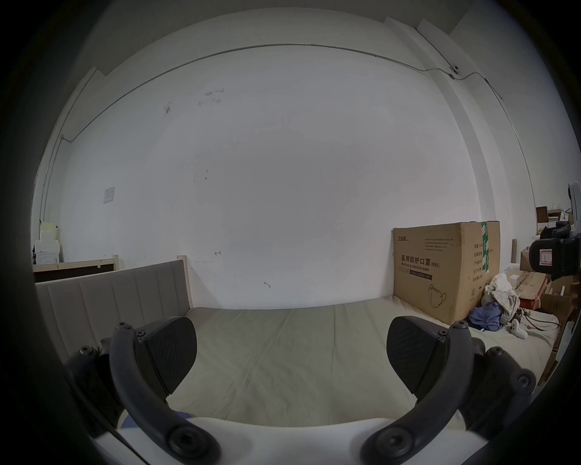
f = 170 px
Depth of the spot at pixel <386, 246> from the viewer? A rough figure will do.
That's 113 centimeters.
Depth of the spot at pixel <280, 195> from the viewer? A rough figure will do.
That's 114 centimeters.
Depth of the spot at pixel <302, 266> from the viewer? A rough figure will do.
That's 112 centimeters.
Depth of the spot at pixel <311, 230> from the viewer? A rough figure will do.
That's 113 centimeters.
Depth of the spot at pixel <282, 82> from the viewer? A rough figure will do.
That's 118 centimeters.
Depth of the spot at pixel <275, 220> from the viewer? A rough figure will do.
That's 113 centimeters.
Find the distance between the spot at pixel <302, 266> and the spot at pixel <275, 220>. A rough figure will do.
35 centimeters
